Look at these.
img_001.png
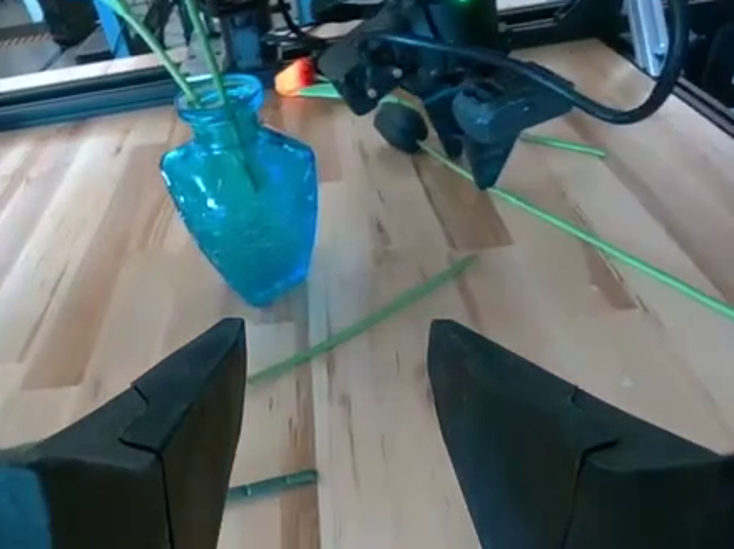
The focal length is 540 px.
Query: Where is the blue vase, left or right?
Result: Left.
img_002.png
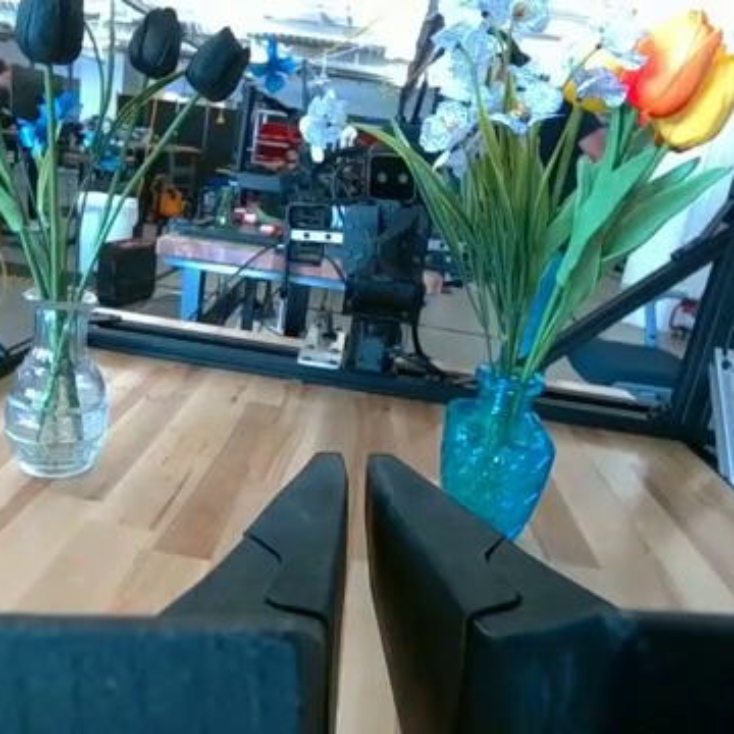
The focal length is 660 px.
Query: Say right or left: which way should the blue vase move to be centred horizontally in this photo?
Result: Left.
